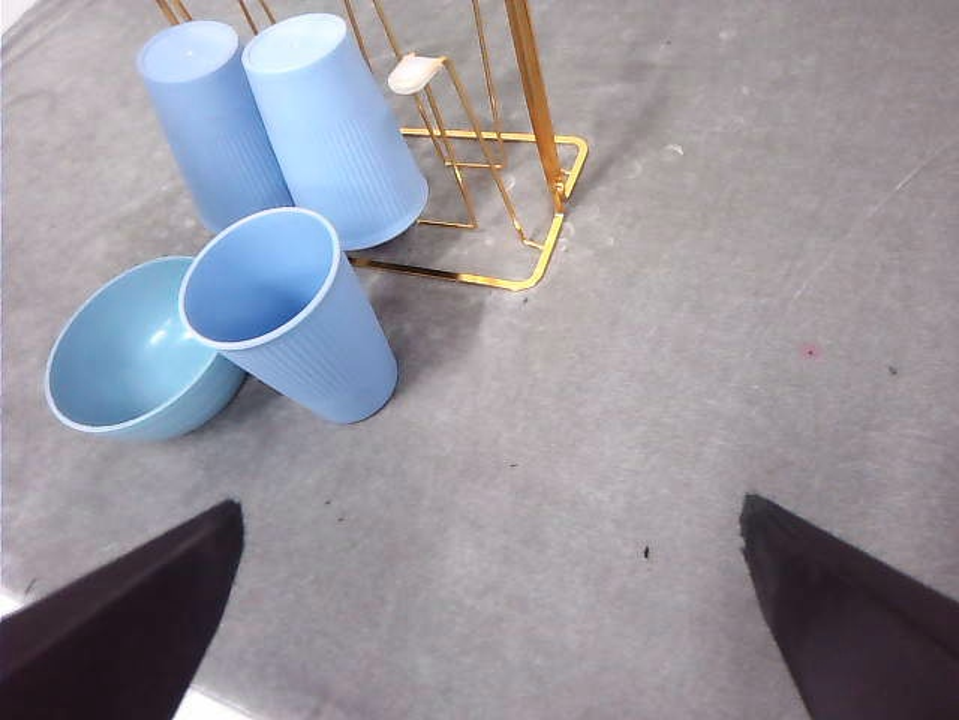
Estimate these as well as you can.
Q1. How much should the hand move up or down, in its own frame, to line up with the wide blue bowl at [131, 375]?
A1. Down by 9.4cm

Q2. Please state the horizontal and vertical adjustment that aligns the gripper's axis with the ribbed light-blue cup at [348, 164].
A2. Left by 7.8cm; up by 3.7cm

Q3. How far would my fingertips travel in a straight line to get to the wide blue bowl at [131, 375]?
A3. Roughly 38.4cm

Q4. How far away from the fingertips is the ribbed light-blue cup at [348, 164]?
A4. Roughly 29.0cm

